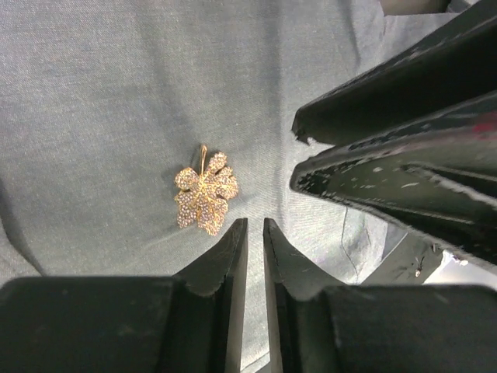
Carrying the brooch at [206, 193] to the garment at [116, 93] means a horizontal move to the left in the frame.
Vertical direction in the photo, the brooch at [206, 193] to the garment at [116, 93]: up.
